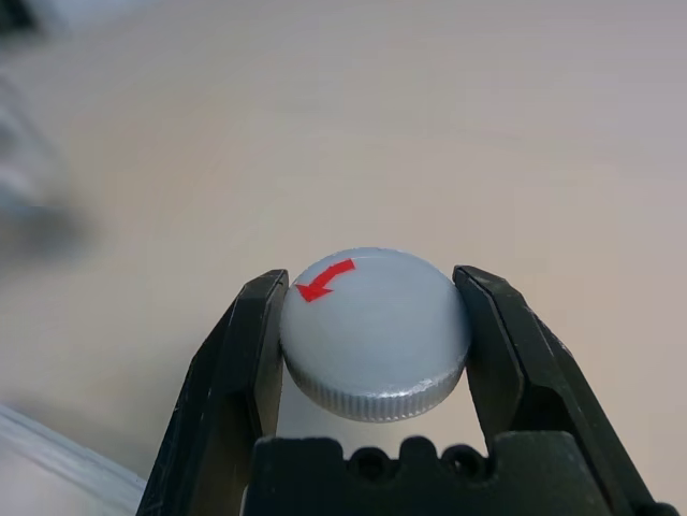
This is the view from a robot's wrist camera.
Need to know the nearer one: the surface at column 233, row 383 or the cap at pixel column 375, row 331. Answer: surface at column 233, row 383
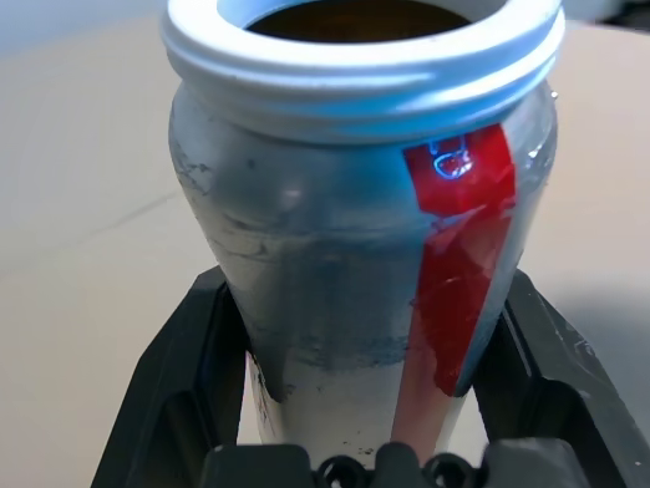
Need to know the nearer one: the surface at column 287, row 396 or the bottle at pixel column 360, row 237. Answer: bottle at pixel column 360, row 237
